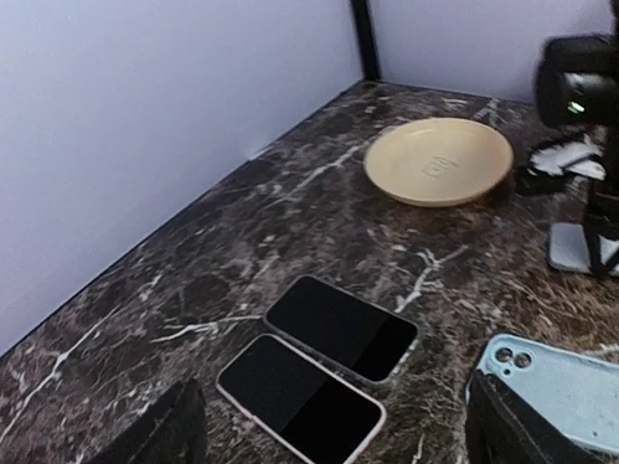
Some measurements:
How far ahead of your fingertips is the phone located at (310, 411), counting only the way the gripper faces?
149 mm more.

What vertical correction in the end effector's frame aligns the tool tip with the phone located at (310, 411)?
Shift 219 mm down.

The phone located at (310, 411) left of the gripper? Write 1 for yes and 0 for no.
1

